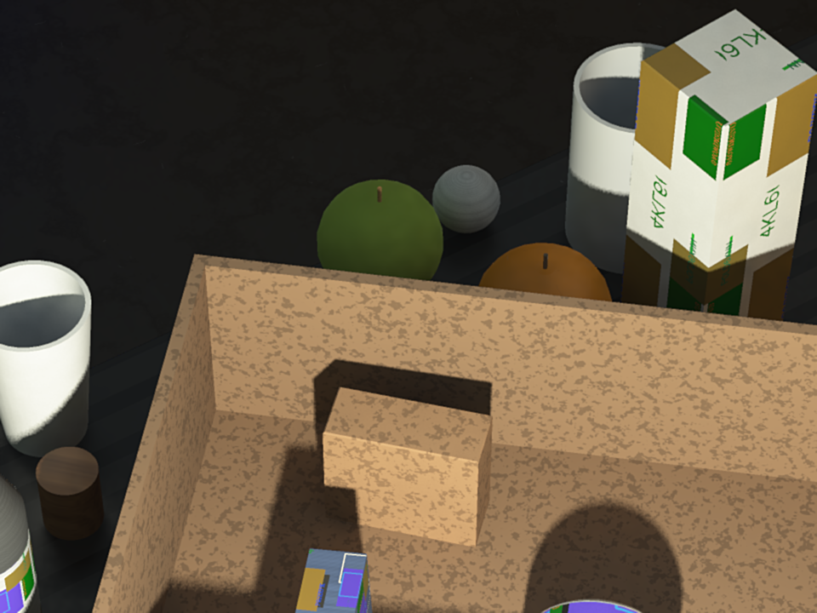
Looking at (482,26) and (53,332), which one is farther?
(482,26)

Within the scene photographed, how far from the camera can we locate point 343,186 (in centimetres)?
274.8

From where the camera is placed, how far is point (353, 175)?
2.758m

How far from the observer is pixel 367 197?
1567 millimetres

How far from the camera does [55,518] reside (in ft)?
4.833

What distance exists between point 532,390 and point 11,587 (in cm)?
30.9

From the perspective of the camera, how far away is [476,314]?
4.766 ft

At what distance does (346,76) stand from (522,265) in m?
1.353

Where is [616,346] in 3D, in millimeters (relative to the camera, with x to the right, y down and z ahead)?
(109, 21, 1454)

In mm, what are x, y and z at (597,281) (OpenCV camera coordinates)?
(104, -14, 1531)

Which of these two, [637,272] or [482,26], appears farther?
[482,26]

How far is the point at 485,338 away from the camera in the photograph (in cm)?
146.5

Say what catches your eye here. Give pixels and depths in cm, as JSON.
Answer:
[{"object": "cylinder", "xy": [70, 493], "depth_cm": 145.7}, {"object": "ball", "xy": [465, 198], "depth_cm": 161.1}]

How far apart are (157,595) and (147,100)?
1454 mm

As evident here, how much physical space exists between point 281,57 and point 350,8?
0.104 m

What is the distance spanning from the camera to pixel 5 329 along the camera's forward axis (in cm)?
150.8

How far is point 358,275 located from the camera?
1.452 metres

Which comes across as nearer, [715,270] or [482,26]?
[715,270]
